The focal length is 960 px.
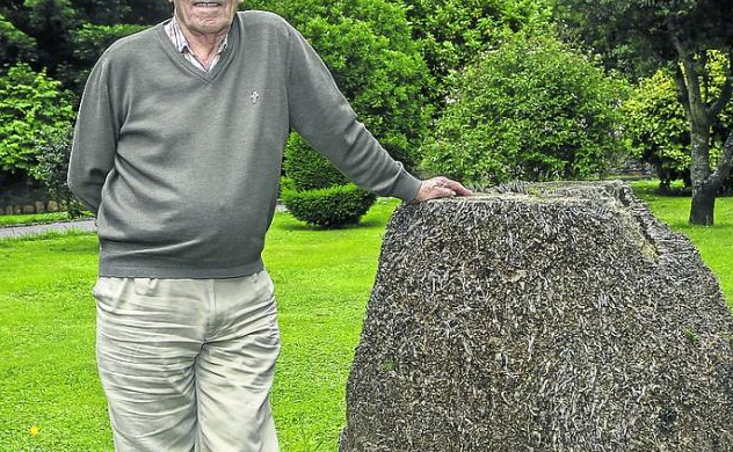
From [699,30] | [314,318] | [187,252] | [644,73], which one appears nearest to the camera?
[187,252]

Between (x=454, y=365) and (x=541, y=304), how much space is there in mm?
352

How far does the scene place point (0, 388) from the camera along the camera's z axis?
6.25 meters

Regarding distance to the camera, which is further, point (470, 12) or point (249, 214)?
point (470, 12)

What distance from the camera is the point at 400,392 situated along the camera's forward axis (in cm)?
328

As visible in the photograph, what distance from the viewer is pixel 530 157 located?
12.2m

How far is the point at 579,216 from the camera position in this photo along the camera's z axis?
318 centimetres

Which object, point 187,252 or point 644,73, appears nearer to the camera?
point 187,252

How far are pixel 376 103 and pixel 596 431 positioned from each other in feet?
49.5

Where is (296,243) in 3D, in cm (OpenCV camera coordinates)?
(-97, 24, 1326)

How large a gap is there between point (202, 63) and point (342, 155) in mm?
541

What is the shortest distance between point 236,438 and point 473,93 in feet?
33.7

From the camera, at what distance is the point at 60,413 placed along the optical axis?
5622 mm

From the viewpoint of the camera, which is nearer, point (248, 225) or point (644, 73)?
point (248, 225)

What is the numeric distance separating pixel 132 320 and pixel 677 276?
6.13 feet

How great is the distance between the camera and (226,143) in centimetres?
283

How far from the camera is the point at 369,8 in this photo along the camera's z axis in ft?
61.4

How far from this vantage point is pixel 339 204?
15027mm

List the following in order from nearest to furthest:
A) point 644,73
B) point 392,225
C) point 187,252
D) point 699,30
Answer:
1. point 187,252
2. point 392,225
3. point 699,30
4. point 644,73

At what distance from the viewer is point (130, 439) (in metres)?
2.92

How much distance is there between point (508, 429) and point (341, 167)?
102 centimetres

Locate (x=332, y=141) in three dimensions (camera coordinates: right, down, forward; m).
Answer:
(-0.11, -0.27, 3.09)

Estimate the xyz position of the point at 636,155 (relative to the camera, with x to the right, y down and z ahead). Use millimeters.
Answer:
(5441, -1416, 19069)
